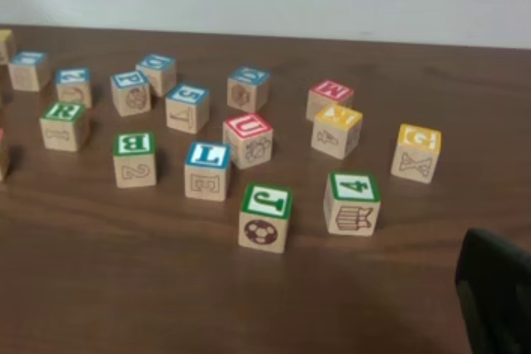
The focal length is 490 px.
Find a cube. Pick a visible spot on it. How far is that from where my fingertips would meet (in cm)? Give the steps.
Where the fingertips would meet: pixel (197, 285), depth ≈ 9.5 cm
Cube: pixel (268, 199), depth ≈ 31.6 cm
Forward = object depth − fingertip depth = 31.6 − 9.5 = 22.1 cm
Right of the fingertips ≈ 4.6 cm
Down from the fingertips ≈ 2.6 cm
Distance = √(forward² + right² + down²) = √(22.1² + 4.6² + 2.6²) = 22.7 cm
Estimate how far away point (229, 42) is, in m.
0.603
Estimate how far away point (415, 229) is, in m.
0.333
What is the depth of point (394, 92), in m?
0.493
